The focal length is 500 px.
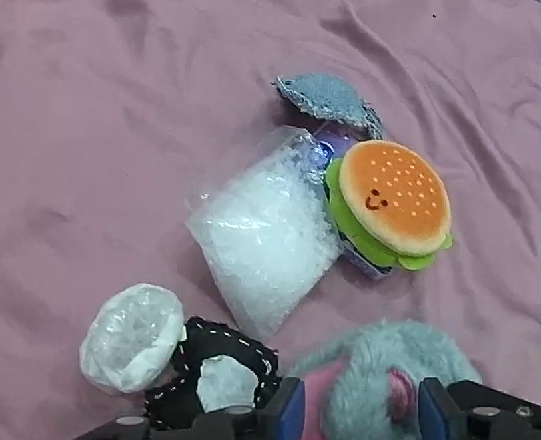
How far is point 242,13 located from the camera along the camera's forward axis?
0.285 metres

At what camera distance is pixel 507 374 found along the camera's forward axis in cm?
22.1

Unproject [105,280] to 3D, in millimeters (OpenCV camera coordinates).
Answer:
(-70, 23, 200)

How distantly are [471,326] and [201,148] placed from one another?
0.160 m

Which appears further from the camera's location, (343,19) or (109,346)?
(343,19)

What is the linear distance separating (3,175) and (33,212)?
2.6cm

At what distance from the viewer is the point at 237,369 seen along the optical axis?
7.23 inches

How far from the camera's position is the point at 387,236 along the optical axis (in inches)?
7.51

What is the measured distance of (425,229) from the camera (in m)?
0.194

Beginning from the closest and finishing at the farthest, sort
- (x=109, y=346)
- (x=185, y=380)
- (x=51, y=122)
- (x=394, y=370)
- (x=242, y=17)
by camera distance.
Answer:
1. (x=394, y=370)
2. (x=109, y=346)
3. (x=185, y=380)
4. (x=51, y=122)
5. (x=242, y=17)

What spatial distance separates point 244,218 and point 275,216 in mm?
14

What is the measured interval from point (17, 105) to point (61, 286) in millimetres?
99

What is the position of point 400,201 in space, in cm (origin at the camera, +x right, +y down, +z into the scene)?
(5.2, -0.8, 19.6)

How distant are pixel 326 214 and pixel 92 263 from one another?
10.1 centimetres

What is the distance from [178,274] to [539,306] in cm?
19.8

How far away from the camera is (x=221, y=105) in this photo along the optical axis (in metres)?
0.252

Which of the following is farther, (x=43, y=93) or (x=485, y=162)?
(x=485, y=162)

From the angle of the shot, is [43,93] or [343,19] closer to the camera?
[43,93]

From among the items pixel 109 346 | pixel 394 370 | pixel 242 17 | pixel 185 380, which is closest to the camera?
pixel 394 370

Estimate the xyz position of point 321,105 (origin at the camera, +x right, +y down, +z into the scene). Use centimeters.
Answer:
(2.2, -5.3, 22.4)

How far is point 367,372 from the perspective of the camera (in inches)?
5.18

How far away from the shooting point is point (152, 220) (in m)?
0.216

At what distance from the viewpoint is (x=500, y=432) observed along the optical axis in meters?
0.081
